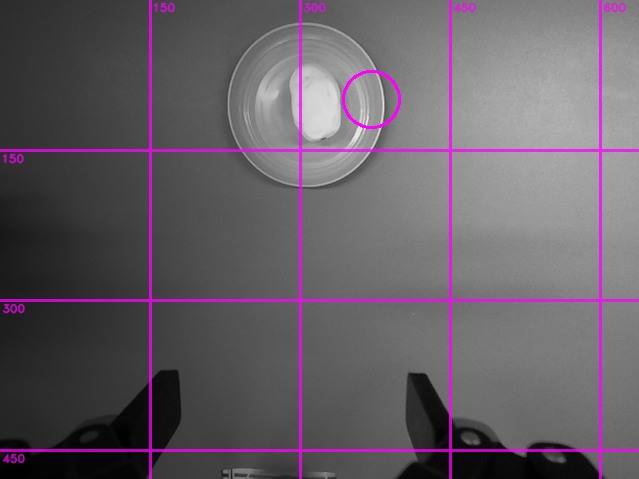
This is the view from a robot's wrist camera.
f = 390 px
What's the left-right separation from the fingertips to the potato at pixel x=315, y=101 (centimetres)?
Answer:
right by 0.5 centimetres
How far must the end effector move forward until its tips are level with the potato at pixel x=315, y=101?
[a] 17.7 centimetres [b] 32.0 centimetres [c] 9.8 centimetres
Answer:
b
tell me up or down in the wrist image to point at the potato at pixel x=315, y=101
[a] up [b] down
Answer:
a
